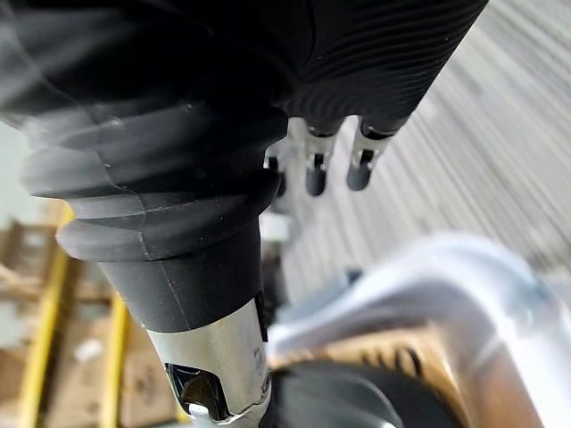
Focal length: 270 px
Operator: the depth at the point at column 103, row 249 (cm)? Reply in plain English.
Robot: The point at column 103, row 249 sits about 6.2 centimetres away.
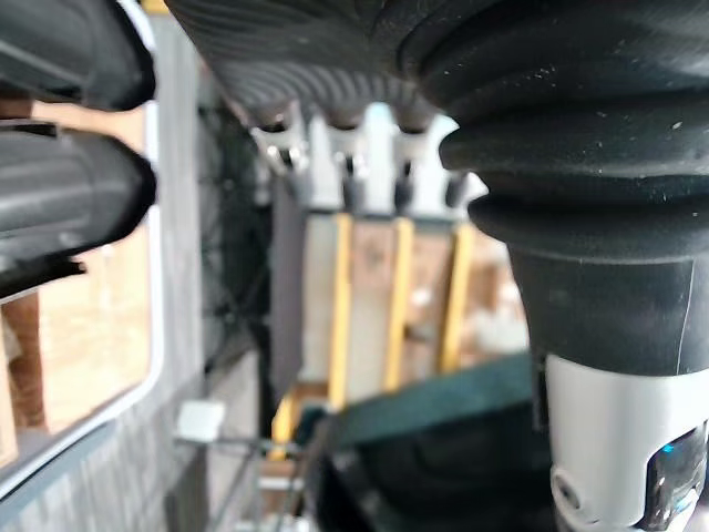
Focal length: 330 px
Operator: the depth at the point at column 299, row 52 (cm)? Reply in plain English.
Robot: The point at column 299, row 52 sits about 7.9 centimetres away.
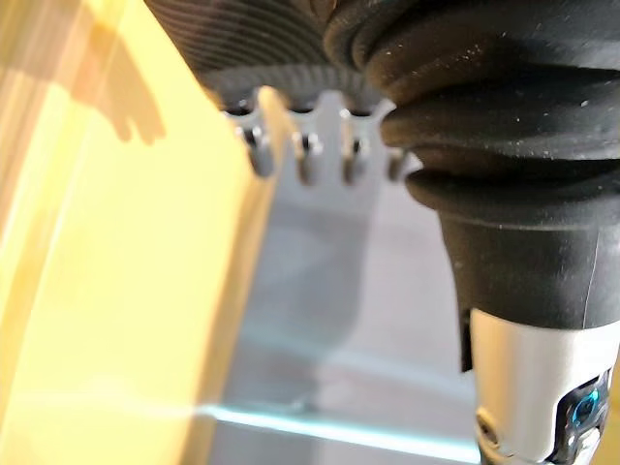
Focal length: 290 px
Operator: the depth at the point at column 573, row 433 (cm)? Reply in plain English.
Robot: The point at column 573, row 433 sits about 8.4 centimetres away.
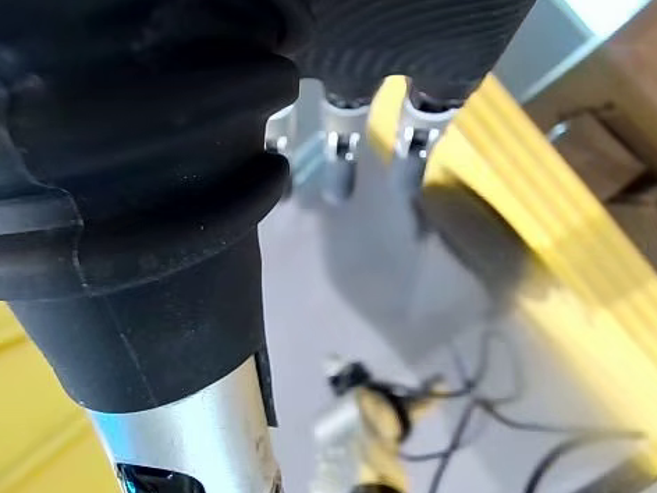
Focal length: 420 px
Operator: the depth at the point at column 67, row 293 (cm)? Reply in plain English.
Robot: The point at column 67, row 293 sits about 6.1 centimetres away.
